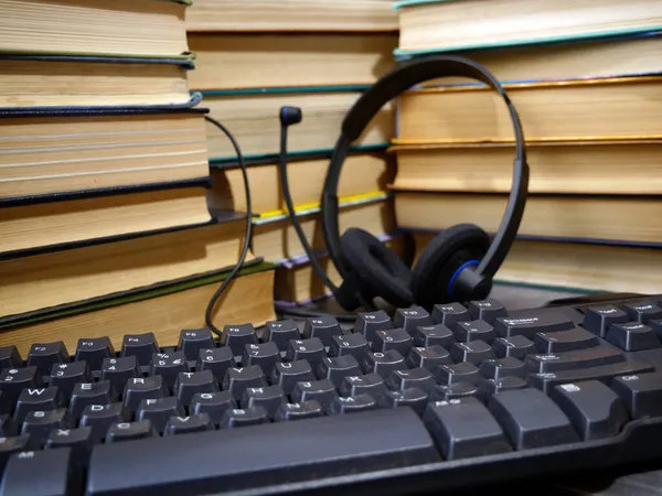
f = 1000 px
1. Judging by the image, how wide do you think the black headset is?
15.3 centimetres.
2. Judging by the image, how wide do you think the headphone headband is?
14.0 centimetres.
3. From end to end, how long is the headphone ear cup at (x=446, y=262)?
5.8 centimetres.
